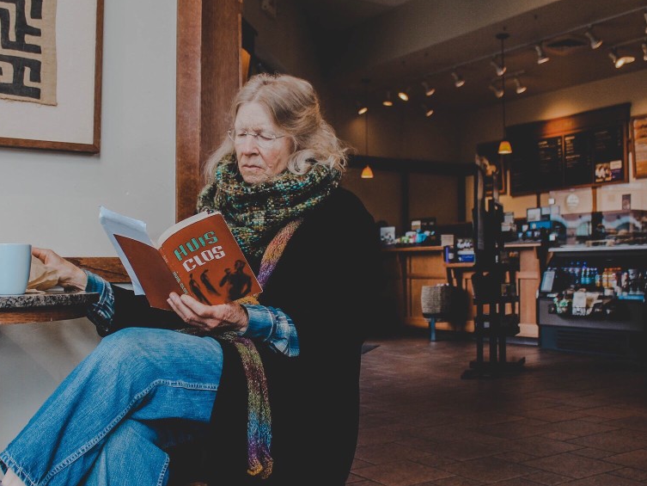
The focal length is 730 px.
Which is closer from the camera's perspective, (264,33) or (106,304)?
(106,304)

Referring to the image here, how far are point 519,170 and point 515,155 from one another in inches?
9.2

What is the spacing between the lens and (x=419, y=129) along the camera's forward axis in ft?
37.4

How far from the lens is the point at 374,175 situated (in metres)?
10.9

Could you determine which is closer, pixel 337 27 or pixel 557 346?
pixel 557 346

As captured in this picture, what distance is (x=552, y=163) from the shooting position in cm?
1014

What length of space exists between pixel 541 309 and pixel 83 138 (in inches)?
216

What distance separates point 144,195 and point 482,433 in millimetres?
2109

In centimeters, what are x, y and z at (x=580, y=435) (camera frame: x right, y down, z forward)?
(121, 91, 349)

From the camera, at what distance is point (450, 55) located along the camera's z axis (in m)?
8.30

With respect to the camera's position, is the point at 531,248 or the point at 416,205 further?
the point at 416,205

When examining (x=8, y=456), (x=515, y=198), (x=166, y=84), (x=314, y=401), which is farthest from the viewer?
(x=515, y=198)

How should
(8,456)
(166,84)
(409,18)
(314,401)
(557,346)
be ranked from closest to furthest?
(8,456)
(314,401)
(166,84)
(557,346)
(409,18)

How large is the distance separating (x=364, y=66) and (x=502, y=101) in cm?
296

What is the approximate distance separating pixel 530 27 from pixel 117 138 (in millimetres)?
6052

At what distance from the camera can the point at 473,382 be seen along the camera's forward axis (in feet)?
16.5

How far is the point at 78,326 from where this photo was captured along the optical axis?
2.24m

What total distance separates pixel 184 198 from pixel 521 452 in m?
1.87

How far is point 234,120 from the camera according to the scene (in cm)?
202

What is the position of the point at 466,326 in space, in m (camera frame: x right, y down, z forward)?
(1.52, 0.88, 7.80)

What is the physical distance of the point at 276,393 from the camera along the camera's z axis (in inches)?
59.4

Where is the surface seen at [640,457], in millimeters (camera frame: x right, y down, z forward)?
(1333, 901, 3115)

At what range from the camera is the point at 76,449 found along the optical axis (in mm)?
1323
